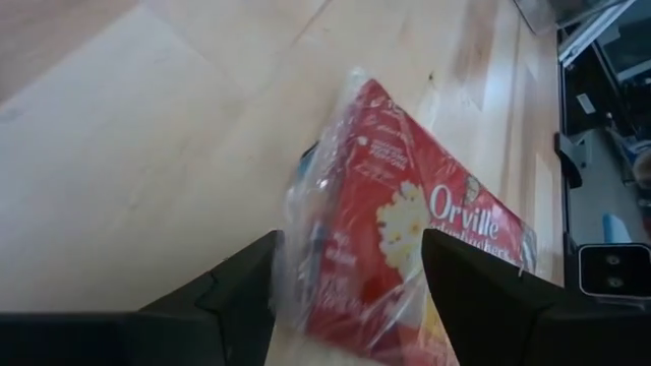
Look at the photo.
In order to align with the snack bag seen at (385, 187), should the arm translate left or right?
right
